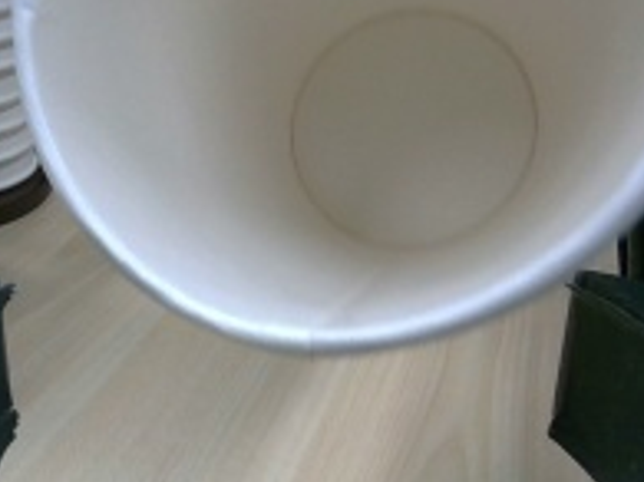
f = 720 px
The camera sees the point at [510, 378] at a depth of 12.0 inches.
In this photo, of the point at [176, 424] and the point at [31, 193], the one closer to the camera is the point at [176, 424].
The distance from the camera to the point at [341, 477] comes out to 9.6 inches.
The point at [355, 434] sits 10.4 inches from the camera.
The camera depth at the point at [407, 397] is 11.2 inches.
Measured point to point, the point at [341, 477] and the point at [407, 397] are 2.0 inches apart.
